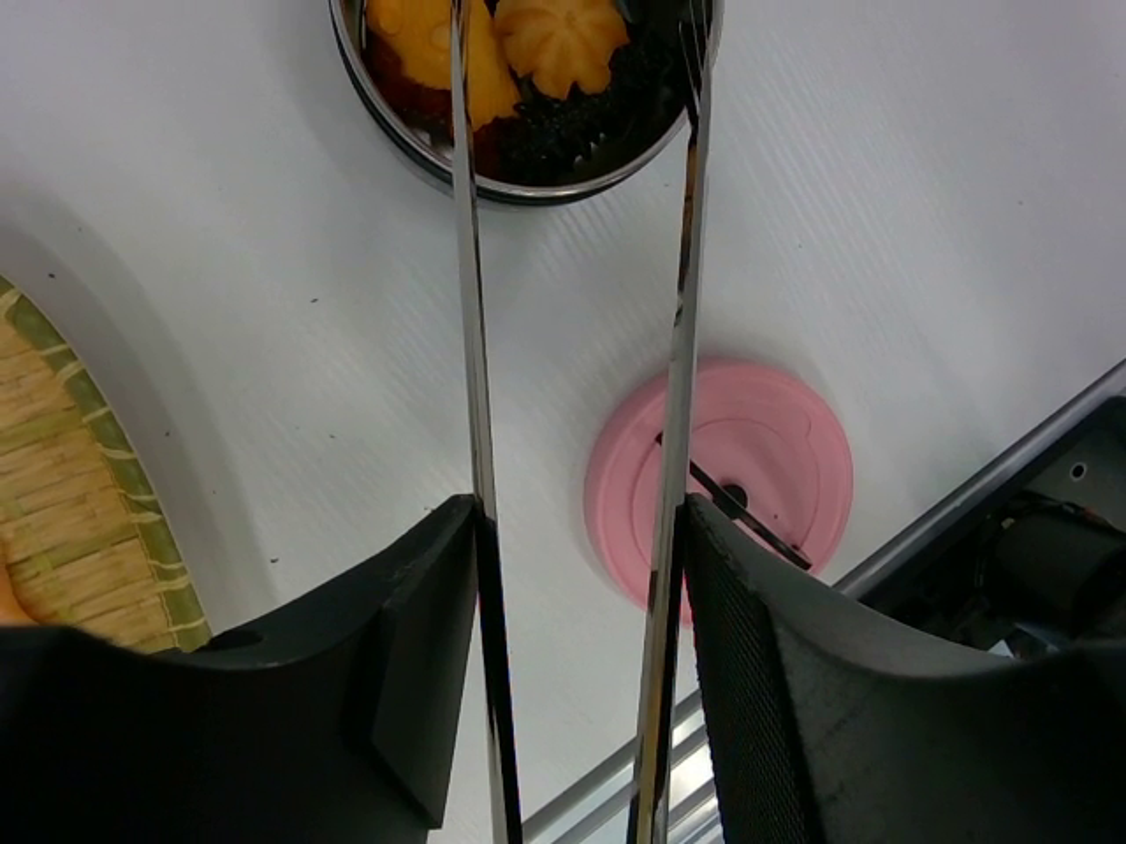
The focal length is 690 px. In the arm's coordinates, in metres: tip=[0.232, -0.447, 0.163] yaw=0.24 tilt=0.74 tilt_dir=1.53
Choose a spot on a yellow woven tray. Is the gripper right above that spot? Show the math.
Yellow woven tray: at (95, 563)
Where the gripper would land: (497, 414)
Offset right in the image ≈ -0.150 m
Offset up in the image ≈ -0.047 m
Image right, in the arm's axes = (cos(yaw), sin(yaw)) = (cos(0.24), sin(0.24)) = (0.971, 0.238)
Image up, in the arm's axes = (-sin(yaw), cos(yaw)) = (-0.238, 0.971)
Move = offset right × image right + offset up × image up = -0.150 × (0.971, 0.238) + (-0.047) × (-0.238, 0.971) = (-0.134, -0.081) m
New position = tip + move = (0.232, -0.447) + (-0.134, -0.081) = (0.098, -0.528) m
Distance to move = √((-0.134)² + (-0.081)²) = 0.157 m
Lined up (within 0.02 m)? 0.157 ≥ 0.02, so no
